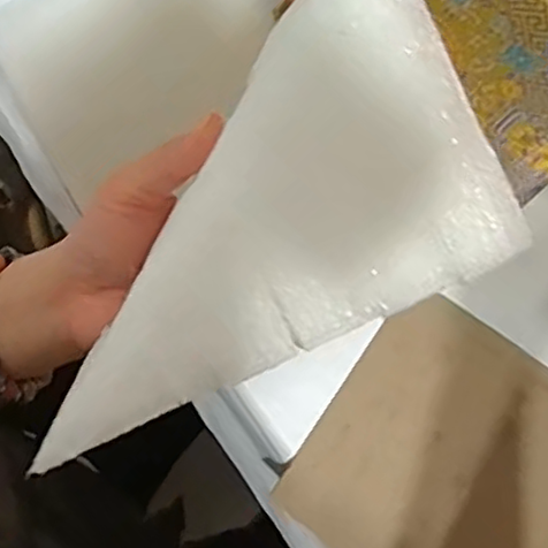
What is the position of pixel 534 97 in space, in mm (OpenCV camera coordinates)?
(118, -83, 361)

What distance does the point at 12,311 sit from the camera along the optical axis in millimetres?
357

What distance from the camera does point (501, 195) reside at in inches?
8.97

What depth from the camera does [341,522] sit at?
18.10 inches

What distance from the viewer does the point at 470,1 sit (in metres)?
0.345

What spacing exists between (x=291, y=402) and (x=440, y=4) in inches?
10.86

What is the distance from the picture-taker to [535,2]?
32.0cm

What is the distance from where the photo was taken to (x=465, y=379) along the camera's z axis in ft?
1.606

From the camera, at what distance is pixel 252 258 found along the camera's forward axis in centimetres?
21.1

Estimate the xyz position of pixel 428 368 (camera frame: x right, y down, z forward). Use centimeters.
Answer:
(9.3, 5.8, 48.5)

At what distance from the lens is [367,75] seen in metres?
0.207

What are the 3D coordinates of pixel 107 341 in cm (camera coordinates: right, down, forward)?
(-4.9, 1.9, 20.9)

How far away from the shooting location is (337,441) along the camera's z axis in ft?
1.544
